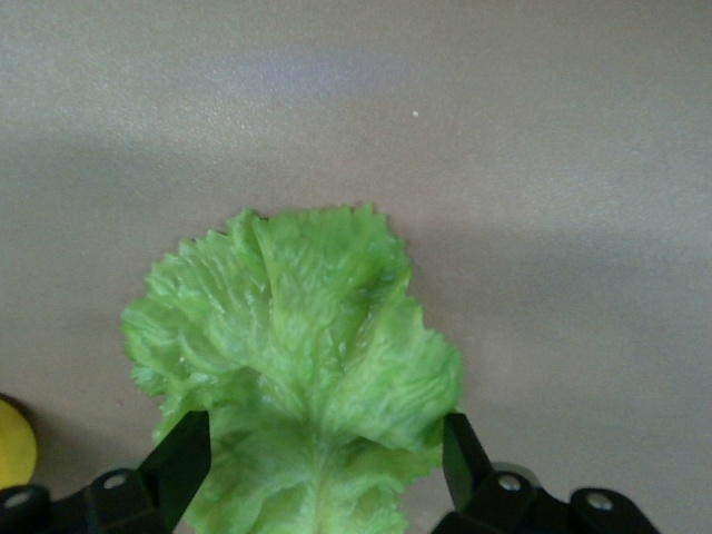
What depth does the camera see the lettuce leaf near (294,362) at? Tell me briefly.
Roughly 14.2 centimeters.

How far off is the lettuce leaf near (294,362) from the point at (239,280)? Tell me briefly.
Estimated: 3.2 centimeters.

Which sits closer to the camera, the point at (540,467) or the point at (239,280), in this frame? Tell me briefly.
Closer: the point at (239,280)

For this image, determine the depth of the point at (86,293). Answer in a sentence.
It's roughly 15.6 centimeters from the lens.

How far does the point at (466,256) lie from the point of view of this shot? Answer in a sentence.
Its depth is about 15.3 centimeters.

